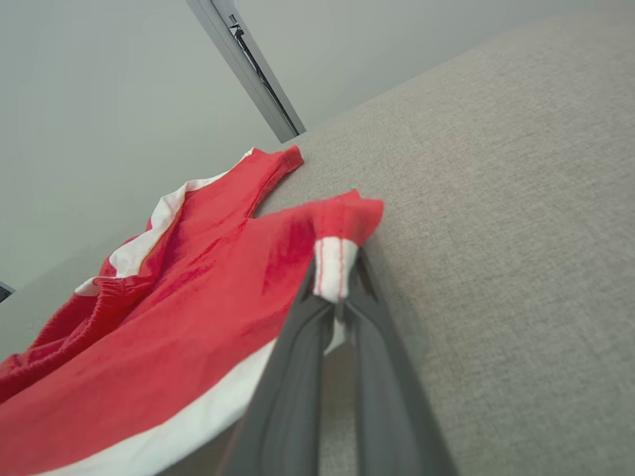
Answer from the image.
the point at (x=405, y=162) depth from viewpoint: 23.6 cm
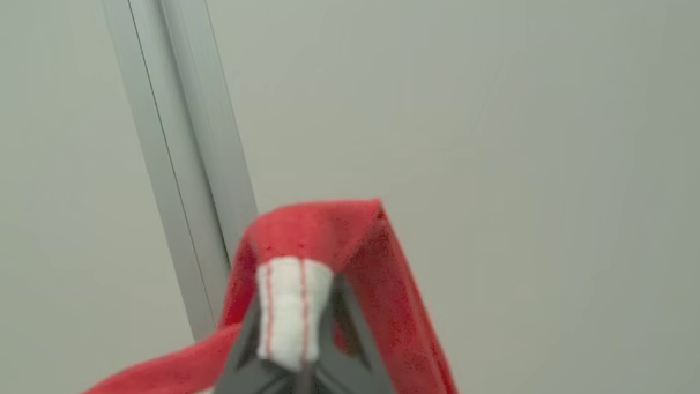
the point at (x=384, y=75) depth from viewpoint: 37.0 cm
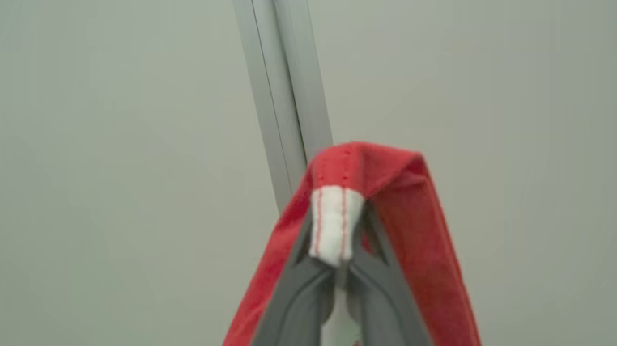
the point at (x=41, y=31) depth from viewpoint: 45.5 cm
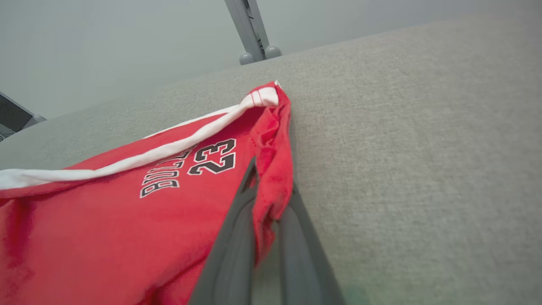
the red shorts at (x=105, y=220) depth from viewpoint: 13.0 cm
